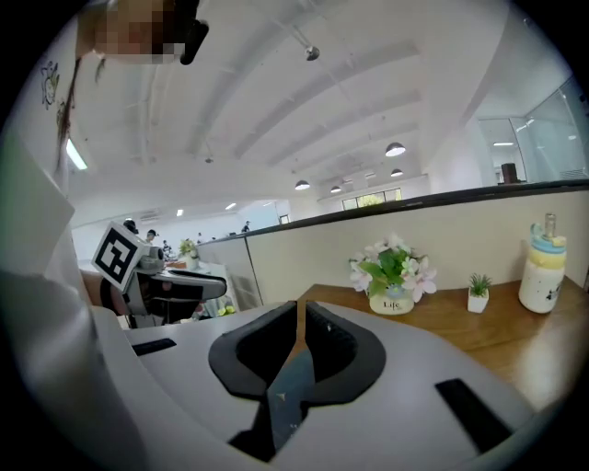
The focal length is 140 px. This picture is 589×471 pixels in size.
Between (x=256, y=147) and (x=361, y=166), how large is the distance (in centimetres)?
403.0

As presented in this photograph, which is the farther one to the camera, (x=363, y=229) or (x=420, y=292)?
(x=363, y=229)

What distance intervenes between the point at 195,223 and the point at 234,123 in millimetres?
3728

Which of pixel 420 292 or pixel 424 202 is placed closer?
pixel 420 292

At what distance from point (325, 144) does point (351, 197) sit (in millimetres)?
2508

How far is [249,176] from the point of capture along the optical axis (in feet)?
14.541

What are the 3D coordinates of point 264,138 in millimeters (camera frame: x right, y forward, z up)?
(-1038, 3435, 2706)

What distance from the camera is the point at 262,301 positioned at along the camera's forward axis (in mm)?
918

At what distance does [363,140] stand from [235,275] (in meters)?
4.995

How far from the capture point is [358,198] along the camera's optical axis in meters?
5.518

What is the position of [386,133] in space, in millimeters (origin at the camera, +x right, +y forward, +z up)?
(2604, 3317, 3056)

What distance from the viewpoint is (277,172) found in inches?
197.38

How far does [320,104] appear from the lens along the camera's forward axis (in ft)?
8.263

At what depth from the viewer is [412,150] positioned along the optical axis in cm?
370.9

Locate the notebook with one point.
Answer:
(289,392)

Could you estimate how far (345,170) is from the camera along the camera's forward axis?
5.493m

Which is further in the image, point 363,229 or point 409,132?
point 409,132

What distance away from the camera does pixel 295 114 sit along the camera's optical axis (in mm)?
2776
